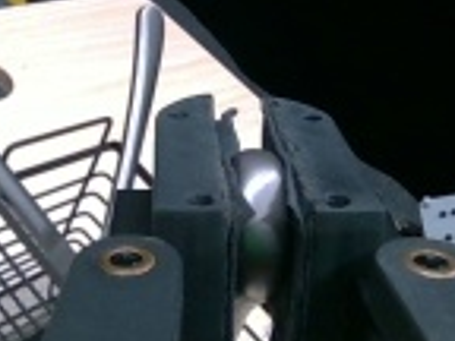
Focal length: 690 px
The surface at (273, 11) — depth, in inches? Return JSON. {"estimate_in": 59}
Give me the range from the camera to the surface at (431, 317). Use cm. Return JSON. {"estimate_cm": 7}
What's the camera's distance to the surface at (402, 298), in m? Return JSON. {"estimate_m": 0.07}
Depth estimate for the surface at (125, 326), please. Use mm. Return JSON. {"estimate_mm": 62}
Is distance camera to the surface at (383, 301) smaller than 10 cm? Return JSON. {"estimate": true}
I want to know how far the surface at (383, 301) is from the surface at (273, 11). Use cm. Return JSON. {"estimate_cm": 146}
